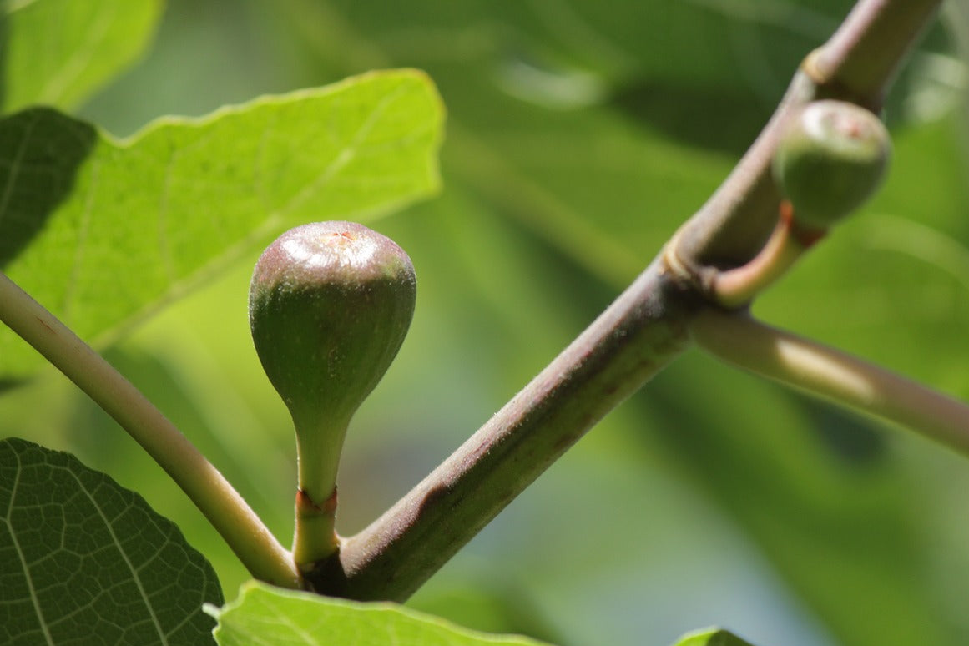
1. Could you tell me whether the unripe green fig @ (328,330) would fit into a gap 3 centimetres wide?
Yes.
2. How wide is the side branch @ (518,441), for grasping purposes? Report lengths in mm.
Somewhere near 8 millimetres.
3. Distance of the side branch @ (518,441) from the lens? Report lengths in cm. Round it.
Looks like 22 centimetres.
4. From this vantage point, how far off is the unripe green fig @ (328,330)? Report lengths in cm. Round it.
It's about 21 centimetres away.
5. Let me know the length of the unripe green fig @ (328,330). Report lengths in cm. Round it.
Looks like 3 centimetres.
